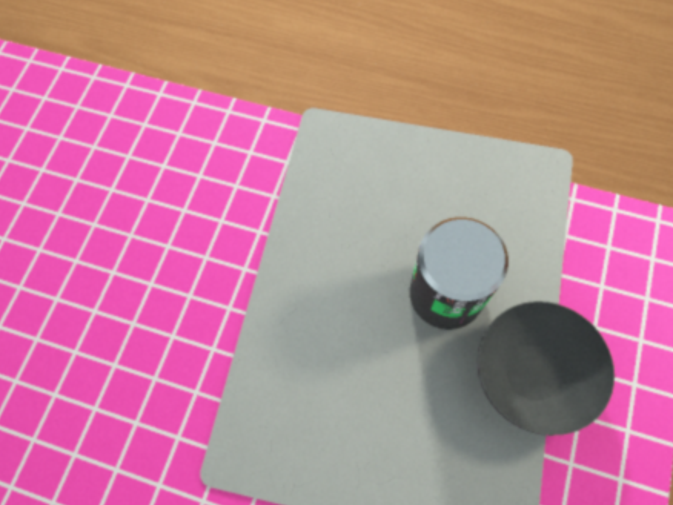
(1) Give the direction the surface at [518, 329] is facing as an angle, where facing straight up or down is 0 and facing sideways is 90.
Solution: 35 deg.
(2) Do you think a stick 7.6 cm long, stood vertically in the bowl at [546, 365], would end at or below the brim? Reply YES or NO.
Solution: NO.
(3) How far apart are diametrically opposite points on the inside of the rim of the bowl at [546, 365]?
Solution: 11.6 cm.
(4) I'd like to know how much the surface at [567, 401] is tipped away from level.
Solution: 31 deg.
